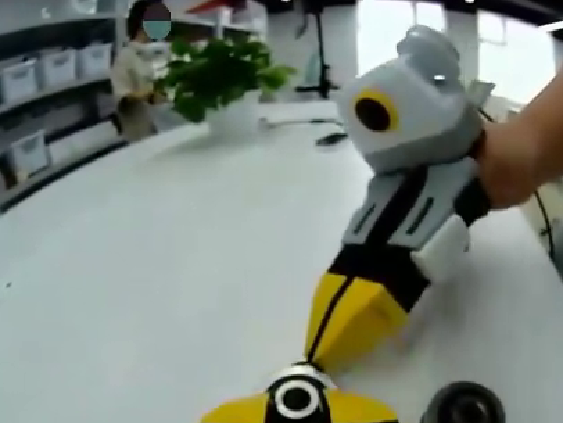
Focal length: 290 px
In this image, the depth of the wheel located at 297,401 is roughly 106 mm.
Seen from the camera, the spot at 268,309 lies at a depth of 192 mm.
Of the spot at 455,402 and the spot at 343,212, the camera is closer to the spot at 455,402.
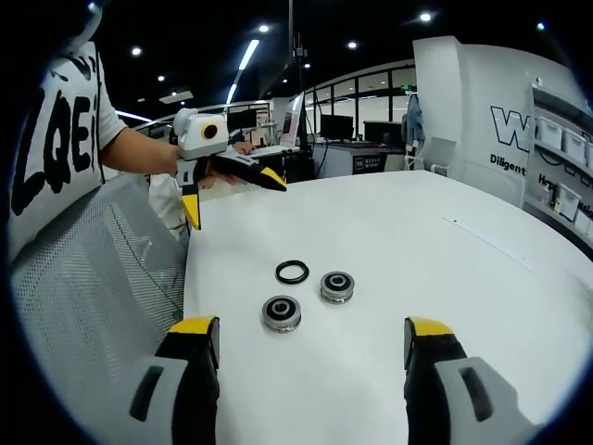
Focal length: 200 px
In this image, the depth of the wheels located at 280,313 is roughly 189 mm.
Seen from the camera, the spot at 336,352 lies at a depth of 163 mm.
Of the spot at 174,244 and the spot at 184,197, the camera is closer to the spot at 184,197.
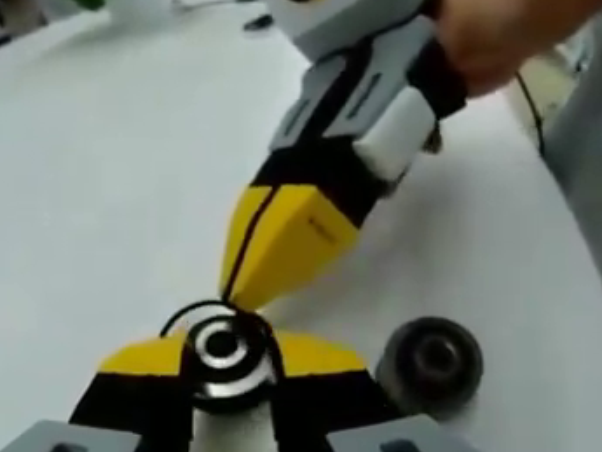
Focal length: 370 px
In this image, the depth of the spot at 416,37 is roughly 132 mm.
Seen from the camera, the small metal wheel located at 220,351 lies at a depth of 129 mm.
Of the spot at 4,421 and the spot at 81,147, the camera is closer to the spot at 4,421.
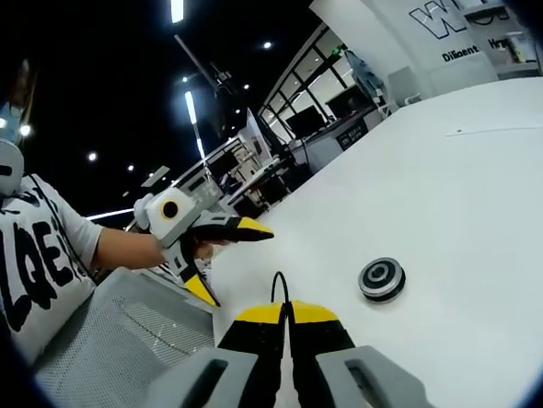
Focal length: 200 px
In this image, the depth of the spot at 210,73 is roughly 519 mm.
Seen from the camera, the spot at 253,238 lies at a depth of 238 mm.
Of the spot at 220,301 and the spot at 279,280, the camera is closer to the spot at 279,280.
